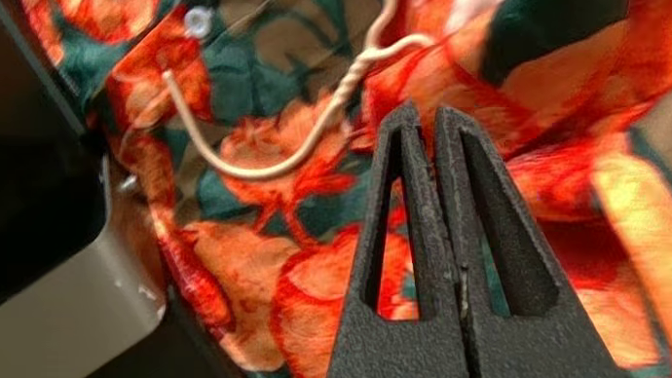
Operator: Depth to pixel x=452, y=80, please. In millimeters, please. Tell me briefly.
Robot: The camera is 191 millimeters from pixel x=452, y=80.
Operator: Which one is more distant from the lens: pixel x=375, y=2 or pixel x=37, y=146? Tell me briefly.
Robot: Pixel x=37, y=146 is further away.
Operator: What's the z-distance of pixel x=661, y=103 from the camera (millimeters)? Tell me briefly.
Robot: Its depth is about 162 millimeters.
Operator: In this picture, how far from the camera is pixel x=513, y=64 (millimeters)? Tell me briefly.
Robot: Maybe 180 millimeters.
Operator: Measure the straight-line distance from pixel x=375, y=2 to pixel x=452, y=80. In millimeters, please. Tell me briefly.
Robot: My estimate is 68 millimeters.
